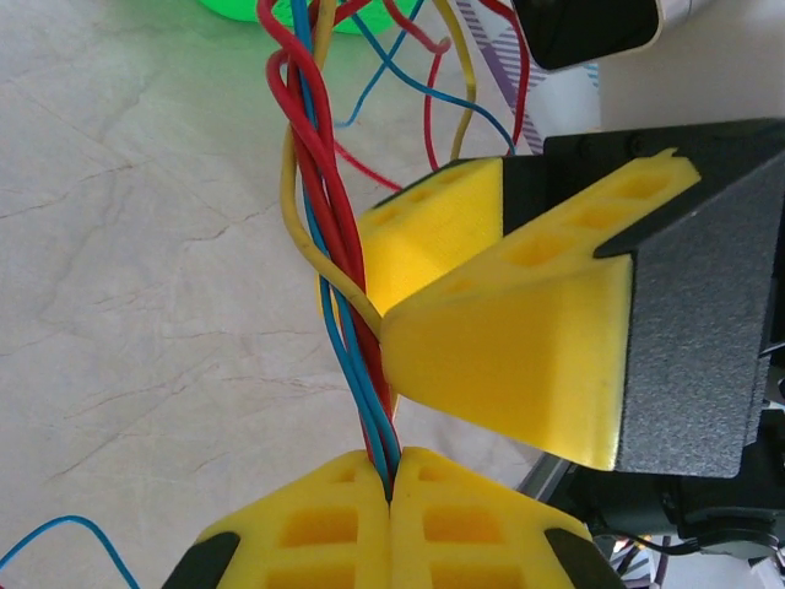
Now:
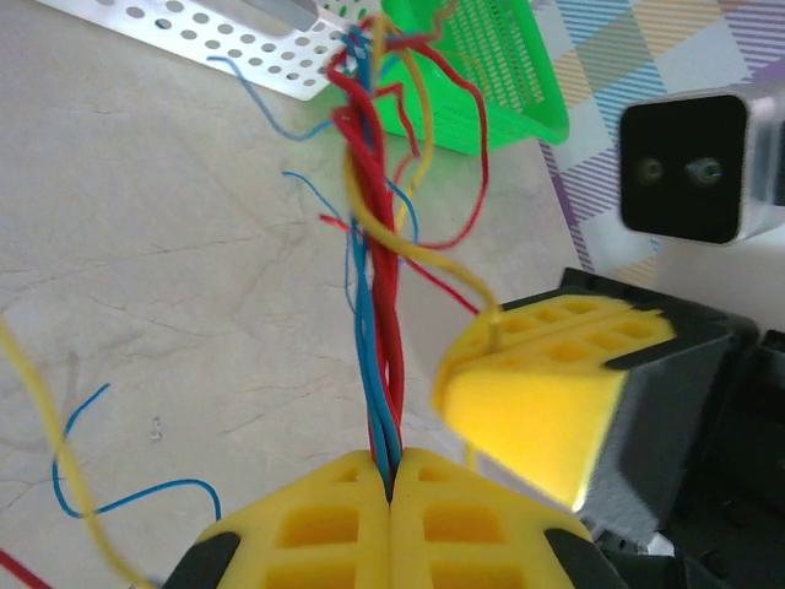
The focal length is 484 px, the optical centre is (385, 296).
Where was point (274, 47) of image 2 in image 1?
out of view
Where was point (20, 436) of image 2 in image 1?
out of view
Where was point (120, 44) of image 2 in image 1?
out of view
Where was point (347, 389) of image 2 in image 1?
[241, 366]
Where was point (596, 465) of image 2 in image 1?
moved
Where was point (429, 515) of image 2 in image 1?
on the gripper
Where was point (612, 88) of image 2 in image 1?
out of view
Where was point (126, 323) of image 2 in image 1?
out of view
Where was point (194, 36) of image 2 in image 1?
out of view
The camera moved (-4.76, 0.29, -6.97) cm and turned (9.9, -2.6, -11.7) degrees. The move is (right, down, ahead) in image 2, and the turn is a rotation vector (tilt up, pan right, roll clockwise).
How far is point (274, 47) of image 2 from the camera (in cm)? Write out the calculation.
Match in image 1: out of view, so can't triangulate
Estimated depth ~ 29.8 cm
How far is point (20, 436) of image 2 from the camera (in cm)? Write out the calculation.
Match in image 1: out of view, so can't triangulate
Estimated depth ~ 18.5 cm
